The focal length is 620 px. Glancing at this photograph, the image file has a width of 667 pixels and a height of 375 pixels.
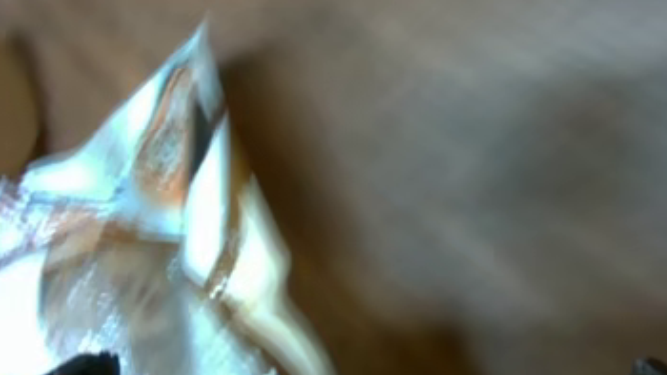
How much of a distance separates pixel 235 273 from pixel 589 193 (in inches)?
3.21

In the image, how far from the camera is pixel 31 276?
156 millimetres

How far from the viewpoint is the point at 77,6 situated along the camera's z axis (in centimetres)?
18.4

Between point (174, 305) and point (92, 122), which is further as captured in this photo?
point (92, 122)

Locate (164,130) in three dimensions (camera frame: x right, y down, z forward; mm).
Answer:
(-41, -14, 154)

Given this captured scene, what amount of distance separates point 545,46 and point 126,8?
0.116 metres

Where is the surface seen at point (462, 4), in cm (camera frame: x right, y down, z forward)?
(3.0, -4.3, 14.2)

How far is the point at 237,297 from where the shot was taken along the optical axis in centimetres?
14.2

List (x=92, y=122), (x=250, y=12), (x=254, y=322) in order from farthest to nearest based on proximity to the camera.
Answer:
(x=92, y=122)
(x=250, y=12)
(x=254, y=322)

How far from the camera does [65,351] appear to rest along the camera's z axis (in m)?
0.150

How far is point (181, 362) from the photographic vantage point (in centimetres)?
14.3

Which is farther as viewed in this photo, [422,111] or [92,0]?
[92,0]

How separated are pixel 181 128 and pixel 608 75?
9.9cm

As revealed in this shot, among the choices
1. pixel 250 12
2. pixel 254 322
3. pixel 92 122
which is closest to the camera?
pixel 254 322

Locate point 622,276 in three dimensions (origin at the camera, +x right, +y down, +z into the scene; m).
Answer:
(0.063, 0.020, 0.133)

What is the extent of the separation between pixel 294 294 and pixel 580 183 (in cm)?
7.6

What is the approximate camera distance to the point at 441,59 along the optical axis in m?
0.145

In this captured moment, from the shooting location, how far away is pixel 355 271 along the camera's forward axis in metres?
0.156

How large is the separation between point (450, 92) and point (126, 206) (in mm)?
83

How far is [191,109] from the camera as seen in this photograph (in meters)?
0.152

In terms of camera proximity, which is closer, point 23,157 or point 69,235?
point 69,235

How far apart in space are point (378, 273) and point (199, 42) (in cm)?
7.7

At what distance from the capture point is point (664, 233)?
0.129 meters
